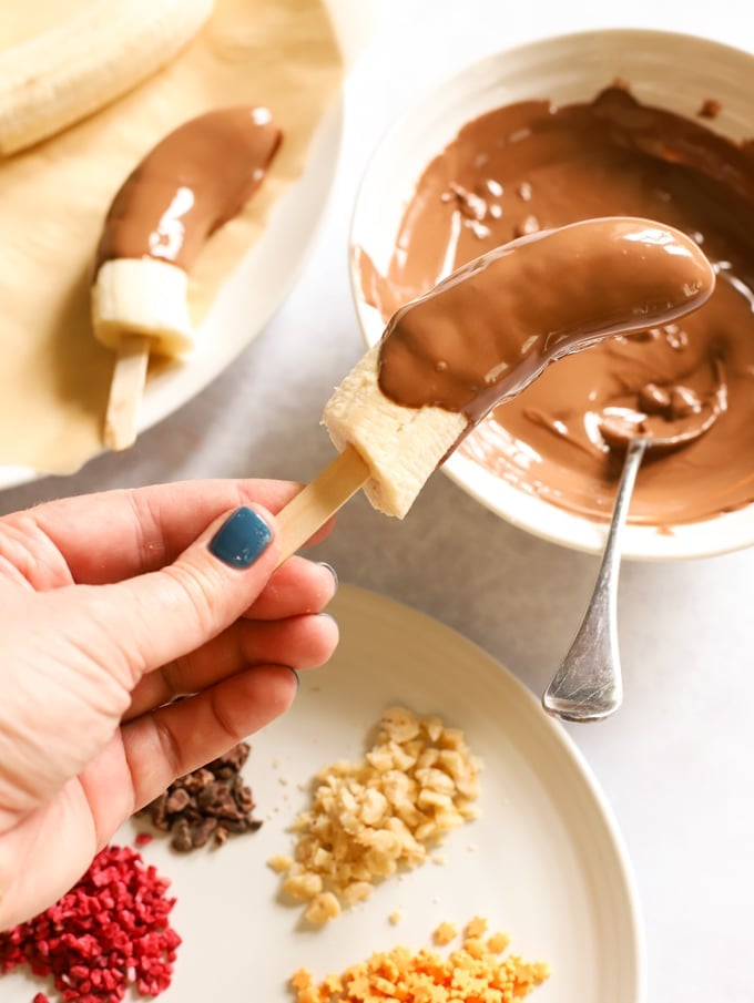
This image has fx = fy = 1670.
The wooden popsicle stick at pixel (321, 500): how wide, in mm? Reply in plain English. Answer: A gripper closing on the wooden popsicle stick at pixel (321, 500) needs an opening of about 10 millimetres.
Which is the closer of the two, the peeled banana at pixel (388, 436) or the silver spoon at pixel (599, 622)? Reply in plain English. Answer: Depth-wise, of the peeled banana at pixel (388, 436) and the silver spoon at pixel (599, 622), the nearer is the peeled banana.
